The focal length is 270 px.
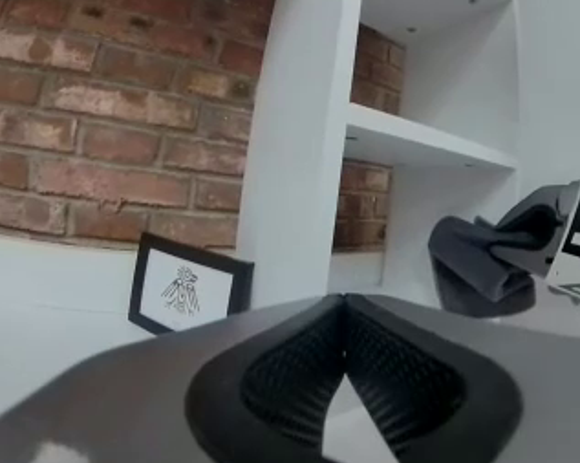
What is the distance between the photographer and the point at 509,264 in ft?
0.813

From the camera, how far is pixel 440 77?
35.5 cm

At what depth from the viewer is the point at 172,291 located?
327 millimetres

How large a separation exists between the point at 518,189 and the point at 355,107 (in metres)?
0.258

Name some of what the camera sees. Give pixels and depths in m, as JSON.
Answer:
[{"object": "cloth", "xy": [480, 262], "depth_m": 0.278}]

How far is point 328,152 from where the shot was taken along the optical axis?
166mm

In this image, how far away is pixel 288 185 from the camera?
21.9 cm

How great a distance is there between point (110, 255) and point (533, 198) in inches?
19.70

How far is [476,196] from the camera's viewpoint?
12.48 inches

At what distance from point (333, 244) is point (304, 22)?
42.4 cm

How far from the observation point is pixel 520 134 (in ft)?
0.825

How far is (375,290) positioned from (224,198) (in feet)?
1.038

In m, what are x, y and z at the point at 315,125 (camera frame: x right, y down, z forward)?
(0.016, -0.071, 0.175)

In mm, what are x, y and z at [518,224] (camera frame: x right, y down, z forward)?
(250, 4, 246)

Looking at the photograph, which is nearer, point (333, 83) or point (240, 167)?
point (333, 83)

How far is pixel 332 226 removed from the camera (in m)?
0.179

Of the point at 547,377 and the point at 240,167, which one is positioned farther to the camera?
the point at 240,167

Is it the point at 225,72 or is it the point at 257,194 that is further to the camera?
the point at 225,72
